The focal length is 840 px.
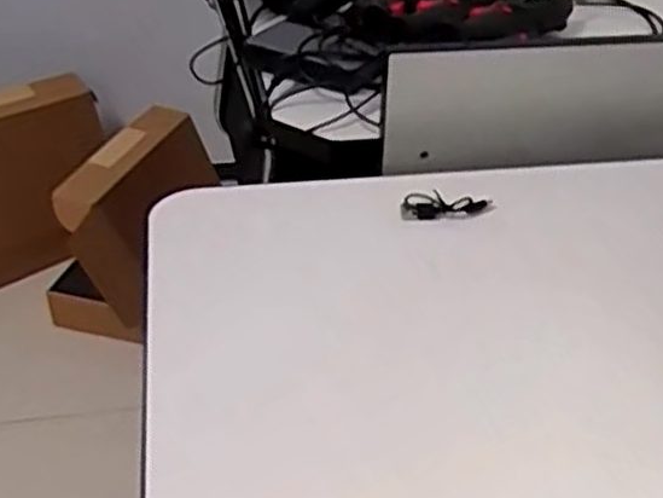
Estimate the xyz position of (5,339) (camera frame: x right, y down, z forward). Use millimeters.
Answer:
(-588, 163, 1526)

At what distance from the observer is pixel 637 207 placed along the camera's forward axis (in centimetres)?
65.2

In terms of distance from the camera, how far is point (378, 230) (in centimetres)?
63.3

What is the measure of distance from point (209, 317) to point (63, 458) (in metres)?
0.930

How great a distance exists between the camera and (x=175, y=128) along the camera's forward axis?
153.6cm

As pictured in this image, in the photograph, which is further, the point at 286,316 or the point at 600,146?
the point at 600,146

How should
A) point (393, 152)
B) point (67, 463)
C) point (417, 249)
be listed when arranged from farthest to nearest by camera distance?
point (67, 463)
point (393, 152)
point (417, 249)

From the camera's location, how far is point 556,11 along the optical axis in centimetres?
92.2

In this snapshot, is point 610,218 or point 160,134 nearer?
point 610,218

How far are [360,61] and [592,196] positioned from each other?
0.271 m

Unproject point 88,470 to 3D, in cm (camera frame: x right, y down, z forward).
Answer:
(-42.4, 38.8, 147.1)

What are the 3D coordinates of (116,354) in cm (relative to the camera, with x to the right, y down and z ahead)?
(-38.6, 19.0, 151.3)

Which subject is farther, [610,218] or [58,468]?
[58,468]

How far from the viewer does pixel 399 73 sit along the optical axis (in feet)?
2.235

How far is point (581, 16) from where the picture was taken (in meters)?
0.942

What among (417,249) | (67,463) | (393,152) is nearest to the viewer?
(417,249)

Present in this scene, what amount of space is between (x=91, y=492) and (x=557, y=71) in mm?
1158

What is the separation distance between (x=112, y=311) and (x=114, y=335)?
0.053 m

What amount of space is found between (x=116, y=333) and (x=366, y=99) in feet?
2.968

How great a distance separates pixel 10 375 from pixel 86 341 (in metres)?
0.139

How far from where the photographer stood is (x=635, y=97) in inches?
29.05

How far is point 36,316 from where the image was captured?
1563mm

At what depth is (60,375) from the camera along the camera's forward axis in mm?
1485
